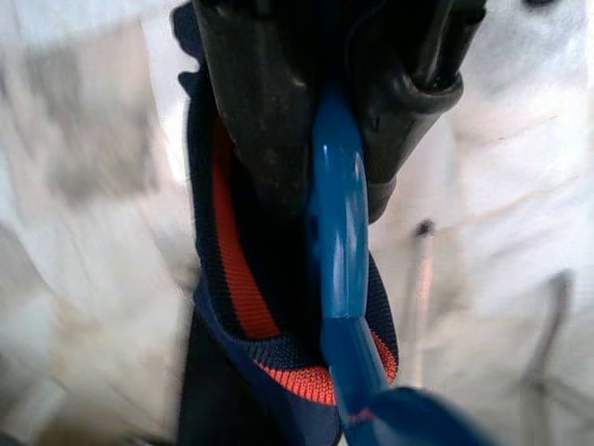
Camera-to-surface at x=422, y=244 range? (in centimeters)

Approx. 82.1 centimetres.

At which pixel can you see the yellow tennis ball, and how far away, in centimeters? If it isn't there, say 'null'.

null

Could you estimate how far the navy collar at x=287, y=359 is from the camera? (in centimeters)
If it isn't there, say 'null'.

Approx. 8.0 centimetres.

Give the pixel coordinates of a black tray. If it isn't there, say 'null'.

null

